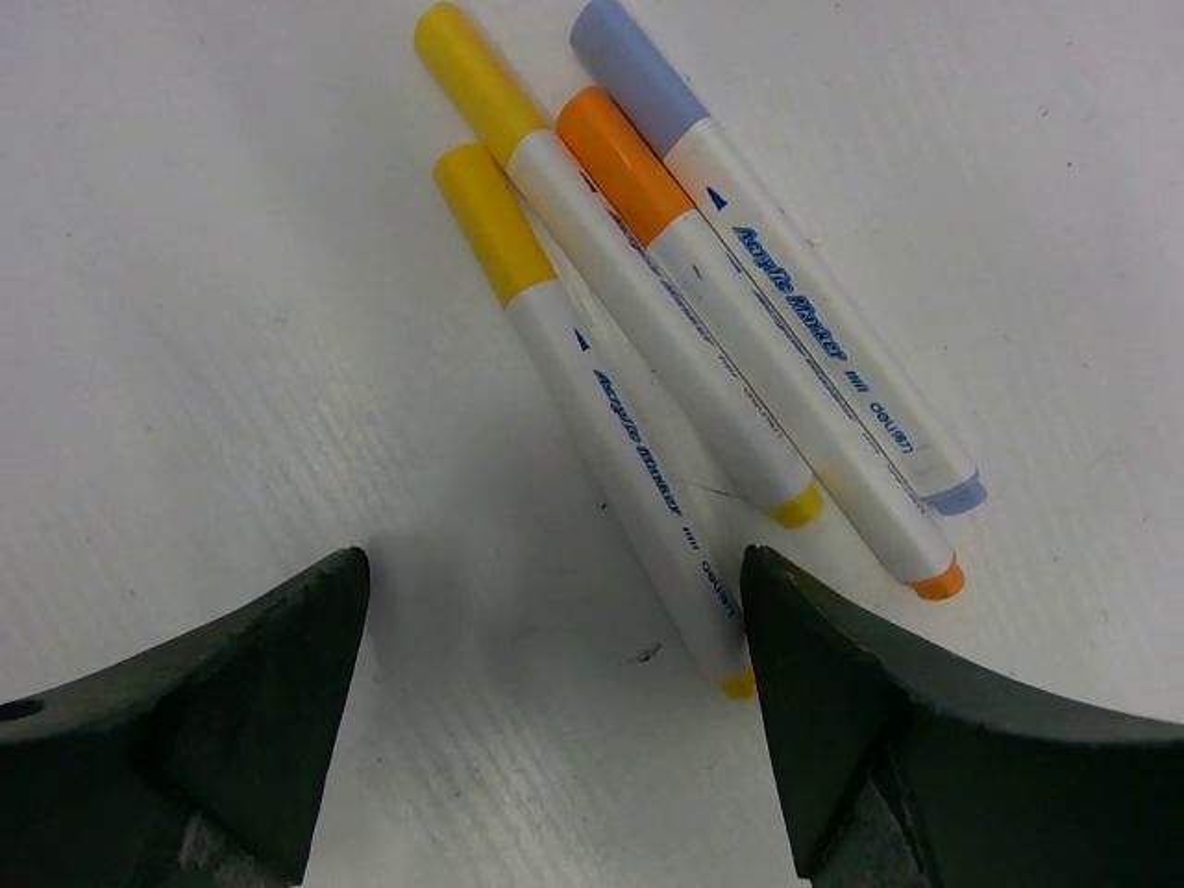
| est. distance the yellow cap at pixel (457, 54) to the orange-red pen cap at pixel (594, 128) | 1.2 inches |
| the orange-red pen cap at pixel (594, 128) end-to-end length | 1.2 inches |
| the orange-red pen cap at pixel (594, 128) real width | 0.5 inches |
